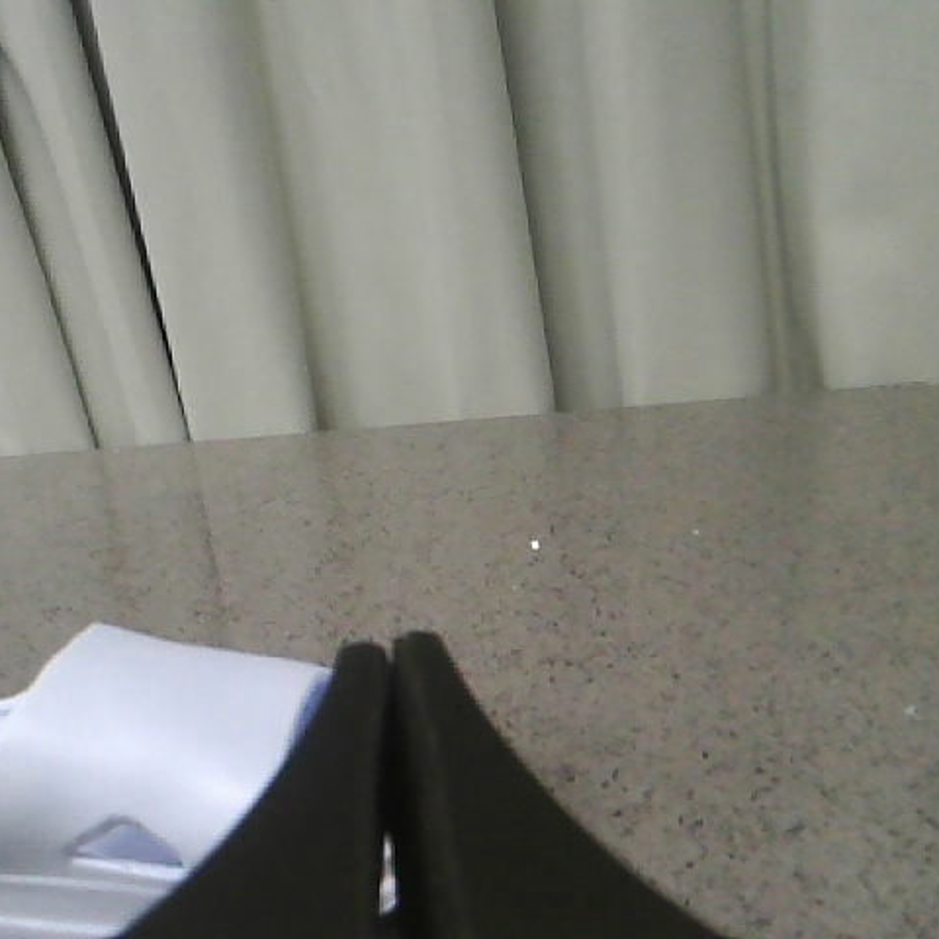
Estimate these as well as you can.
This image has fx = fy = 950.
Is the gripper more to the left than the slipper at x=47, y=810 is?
Nope
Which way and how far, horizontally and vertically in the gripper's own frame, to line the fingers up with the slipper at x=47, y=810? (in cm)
9.0 to the left and 10.7 down
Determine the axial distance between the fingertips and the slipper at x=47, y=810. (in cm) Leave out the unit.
10.6
